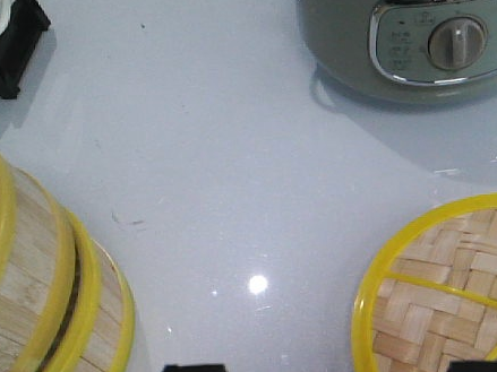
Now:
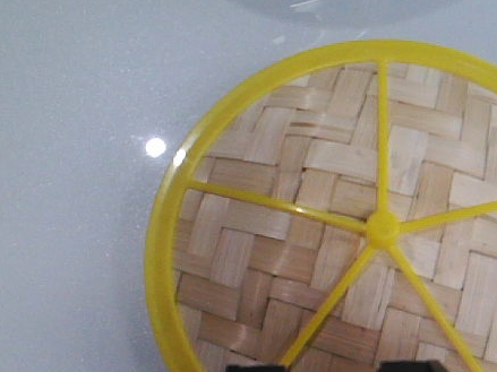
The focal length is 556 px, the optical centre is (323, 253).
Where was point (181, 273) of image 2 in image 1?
[378, 332]
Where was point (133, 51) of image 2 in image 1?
[345, 189]
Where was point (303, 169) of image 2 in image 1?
[470, 269]
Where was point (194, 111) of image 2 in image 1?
[384, 230]
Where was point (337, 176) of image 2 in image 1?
[495, 276]
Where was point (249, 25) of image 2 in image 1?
[426, 179]
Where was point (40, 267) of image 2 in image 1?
[272, 322]
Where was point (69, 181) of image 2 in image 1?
[296, 268]
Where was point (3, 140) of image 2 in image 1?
[255, 238]
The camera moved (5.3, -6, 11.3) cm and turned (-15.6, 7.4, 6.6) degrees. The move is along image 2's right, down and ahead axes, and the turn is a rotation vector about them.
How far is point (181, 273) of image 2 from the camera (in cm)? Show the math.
Match in image 1: (378, 332)
Lens distortion: small
With the camera's turn undone = (378, 332) rotated by (15.6, -7.4, -6.6) degrees = (306, 177)
Shift in x = 306 − 181 = 125 px
Pixels from centre = 306 − 323 = -17 px
Depth = (focal length × move right − pixels from centre × move ahead) ÷ shift = (556 × 5.3 − (-17) × 11.3) ÷ 125 = (2946.8 − (-192.1)) ÷ 125 = 3138.9 ÷ 125 = 25.1 cm
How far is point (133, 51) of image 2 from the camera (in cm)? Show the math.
Match in image 1: (345, 189)
Lens distortion: small
With the camera's turn undone = (345, 189) rotated by (15.6, -7.4, -6.6) degrees = (254, 28)
Shift in x = 254 − 133 = 121 px
Pixels from centre = 254 − 323 = -69 px
Depth = (focal length × move right − pixels from centre × move ahead) ÷ shift = (556 × 5.3 − (-69) × 11.3) ÷ 121 = (2946.8 − (-779.7)) ÷ 121 = 3726.5 ÷ 121 = 30.8 cm
